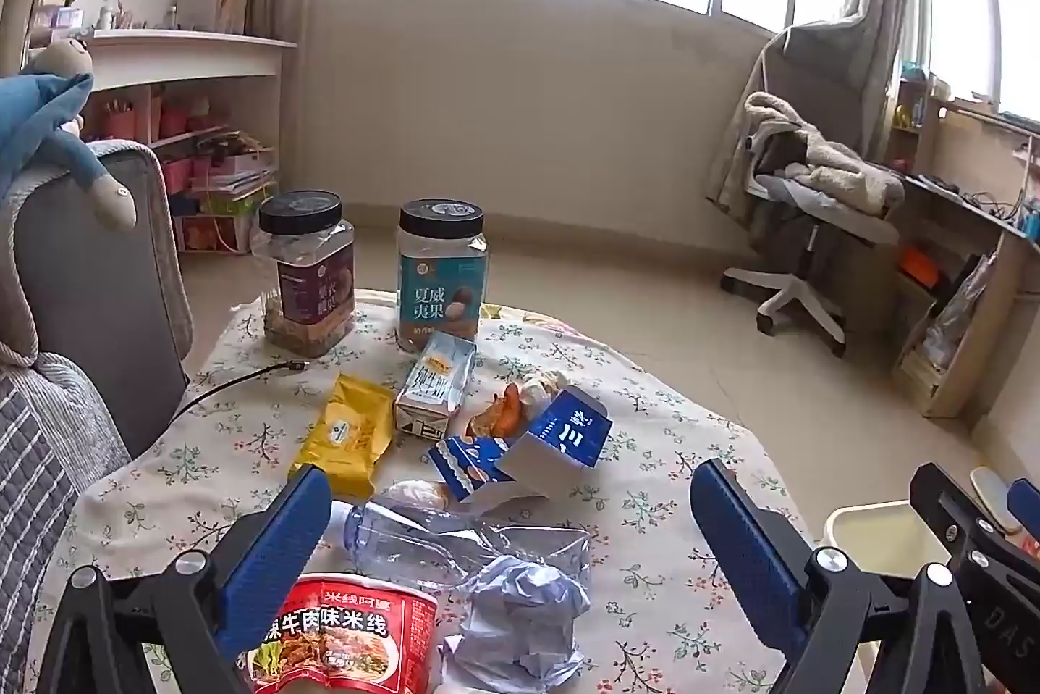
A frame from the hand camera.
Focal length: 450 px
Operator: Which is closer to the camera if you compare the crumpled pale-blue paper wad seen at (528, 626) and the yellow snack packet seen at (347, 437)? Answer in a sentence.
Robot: Comparing the crumpled pale-blue paper wad seen at (528, 626) with the yellow snack packet seen at (347, 437), the nearer to the camera is the crumpled pale-blue paper wad.
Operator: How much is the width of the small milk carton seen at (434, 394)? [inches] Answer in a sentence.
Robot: A grasp on the small milk carton seen at (434, 394) requires a jaw opening of about 2.2 in.
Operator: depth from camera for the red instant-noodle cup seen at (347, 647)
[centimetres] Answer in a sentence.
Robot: Looking through the camera, the red instant-noodle cup seen at (347, 647) is about 17.5 cm away.
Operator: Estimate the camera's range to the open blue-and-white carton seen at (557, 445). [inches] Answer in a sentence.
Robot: In this image, the depth of the open blue-and-white carton seen at (557, 445) is roughly 12.4 in.
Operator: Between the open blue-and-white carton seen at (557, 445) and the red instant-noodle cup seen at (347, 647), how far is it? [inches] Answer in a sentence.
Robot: A straight line from the red instant-noodle cup seen at (347, 647) to the open blue-and-white carton seen at (557, 445) would be 7.8 in long.
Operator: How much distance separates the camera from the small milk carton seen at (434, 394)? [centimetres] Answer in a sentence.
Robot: In camera coordinates, the small milk carton seen at (434, 394) has a depth of 40.4 cm.
